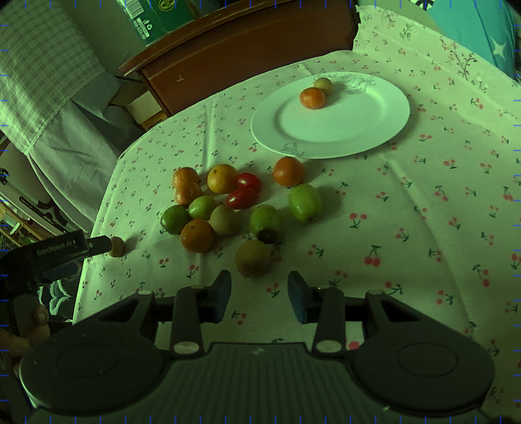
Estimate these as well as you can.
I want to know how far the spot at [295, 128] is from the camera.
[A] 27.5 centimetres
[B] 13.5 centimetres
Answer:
[A]
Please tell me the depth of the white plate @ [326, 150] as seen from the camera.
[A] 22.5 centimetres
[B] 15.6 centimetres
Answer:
[A]
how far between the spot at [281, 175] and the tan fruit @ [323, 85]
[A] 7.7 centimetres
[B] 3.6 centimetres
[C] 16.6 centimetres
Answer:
[C]
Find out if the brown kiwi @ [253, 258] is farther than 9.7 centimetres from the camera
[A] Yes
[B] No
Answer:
[A]
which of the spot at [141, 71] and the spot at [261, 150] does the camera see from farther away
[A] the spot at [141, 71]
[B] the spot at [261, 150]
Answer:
[A]
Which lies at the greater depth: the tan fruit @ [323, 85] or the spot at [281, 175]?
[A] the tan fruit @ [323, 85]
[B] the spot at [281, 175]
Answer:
[A]
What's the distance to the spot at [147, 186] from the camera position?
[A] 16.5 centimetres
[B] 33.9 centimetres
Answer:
[B]
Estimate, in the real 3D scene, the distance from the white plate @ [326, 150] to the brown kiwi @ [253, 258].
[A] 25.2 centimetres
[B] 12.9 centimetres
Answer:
[B]
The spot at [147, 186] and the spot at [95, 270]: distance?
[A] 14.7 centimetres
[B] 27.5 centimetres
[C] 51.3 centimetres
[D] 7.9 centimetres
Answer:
[A]
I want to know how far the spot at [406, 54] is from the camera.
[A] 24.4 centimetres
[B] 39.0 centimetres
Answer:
[A]
